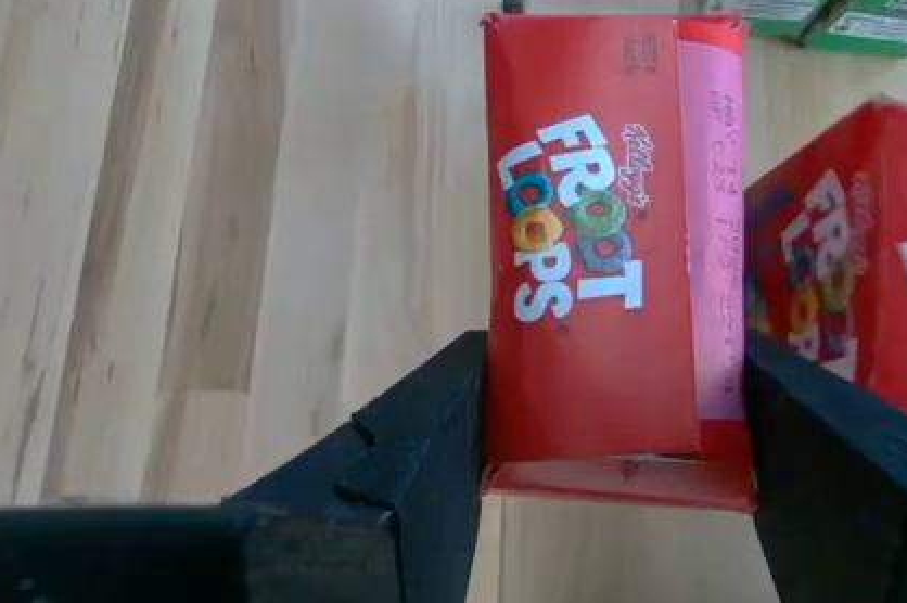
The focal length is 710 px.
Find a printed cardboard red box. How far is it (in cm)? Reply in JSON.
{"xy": [612, 87], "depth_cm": 10.3}
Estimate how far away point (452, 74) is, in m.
0.40
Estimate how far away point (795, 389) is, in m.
0.08
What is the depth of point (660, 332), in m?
0.09
